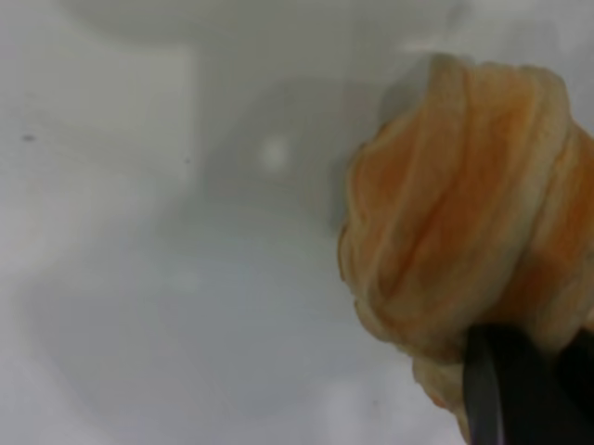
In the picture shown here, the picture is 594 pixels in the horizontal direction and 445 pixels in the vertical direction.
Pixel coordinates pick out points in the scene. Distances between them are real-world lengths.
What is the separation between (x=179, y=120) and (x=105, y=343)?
69mm

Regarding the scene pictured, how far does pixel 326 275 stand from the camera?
169 mm

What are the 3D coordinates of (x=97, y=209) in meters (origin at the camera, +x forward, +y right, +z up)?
(0.152, -0.054, 0.005)

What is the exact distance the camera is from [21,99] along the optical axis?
5.49 inches

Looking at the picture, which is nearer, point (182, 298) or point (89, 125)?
point (89, 125)

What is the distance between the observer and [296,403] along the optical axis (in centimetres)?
18.2

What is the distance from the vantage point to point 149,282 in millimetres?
161

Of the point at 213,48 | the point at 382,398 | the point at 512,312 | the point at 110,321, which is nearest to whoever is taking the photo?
the point at 512,312

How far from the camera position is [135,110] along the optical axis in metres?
0.144

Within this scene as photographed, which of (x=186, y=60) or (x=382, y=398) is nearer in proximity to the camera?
(x=186, y=60)

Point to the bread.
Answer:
(465,213)

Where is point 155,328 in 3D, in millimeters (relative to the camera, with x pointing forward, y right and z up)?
(166, -43, -29)

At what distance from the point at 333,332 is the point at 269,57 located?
8.3 cm

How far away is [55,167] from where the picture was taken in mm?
146

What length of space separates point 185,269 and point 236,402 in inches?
1.90

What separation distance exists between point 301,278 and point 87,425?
0.079m

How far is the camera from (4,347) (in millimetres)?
161

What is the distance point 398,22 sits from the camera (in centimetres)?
14.6
